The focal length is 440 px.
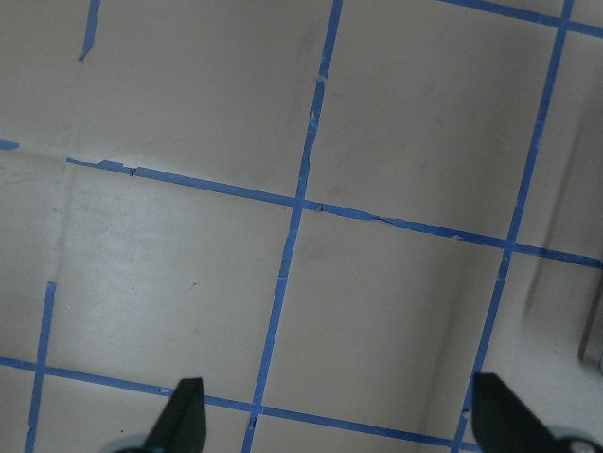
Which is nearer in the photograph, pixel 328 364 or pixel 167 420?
pixel 167 420

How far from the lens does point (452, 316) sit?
1.596 feet

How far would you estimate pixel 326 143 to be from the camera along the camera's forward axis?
0.46 m

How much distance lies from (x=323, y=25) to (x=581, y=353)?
462mm

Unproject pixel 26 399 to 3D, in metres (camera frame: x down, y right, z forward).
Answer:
(0.195, -0.311, 0.495)

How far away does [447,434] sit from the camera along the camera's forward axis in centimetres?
50.4

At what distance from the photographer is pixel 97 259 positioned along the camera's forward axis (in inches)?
18.71

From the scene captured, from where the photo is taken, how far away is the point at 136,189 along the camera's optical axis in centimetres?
46.6

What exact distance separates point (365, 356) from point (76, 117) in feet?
1.32

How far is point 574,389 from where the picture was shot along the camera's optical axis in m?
0.50

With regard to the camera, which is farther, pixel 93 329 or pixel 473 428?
pixel 93 329

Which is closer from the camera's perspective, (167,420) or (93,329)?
(167,420)

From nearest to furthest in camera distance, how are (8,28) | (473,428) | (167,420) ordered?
(167,420) → (473,428) → (8,28)

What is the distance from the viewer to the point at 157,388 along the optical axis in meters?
0.49

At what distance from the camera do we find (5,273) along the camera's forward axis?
1.563ft

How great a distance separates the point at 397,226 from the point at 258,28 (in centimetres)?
25.2

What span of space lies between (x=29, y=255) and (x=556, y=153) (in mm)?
577

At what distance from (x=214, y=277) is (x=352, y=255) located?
153 millimetres

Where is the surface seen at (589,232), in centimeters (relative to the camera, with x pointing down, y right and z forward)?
(0.7, 31.7, 47.6)

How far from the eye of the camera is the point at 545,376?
0.50m

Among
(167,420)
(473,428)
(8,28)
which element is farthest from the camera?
(8,28)

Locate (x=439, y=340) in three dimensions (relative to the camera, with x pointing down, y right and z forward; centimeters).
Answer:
(12.8, 15.5, 49.0)

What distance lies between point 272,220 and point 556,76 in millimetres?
336
